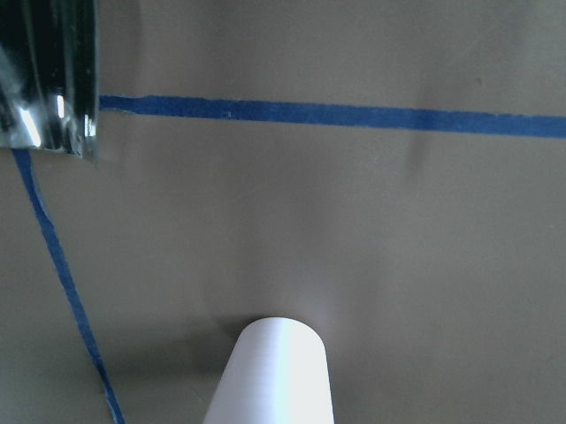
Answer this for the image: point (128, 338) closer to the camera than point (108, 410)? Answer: Yes.
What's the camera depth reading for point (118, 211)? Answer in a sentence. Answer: The z-distance from the camera to point (118, 211) is 0.229 m.
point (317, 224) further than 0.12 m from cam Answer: Yes.
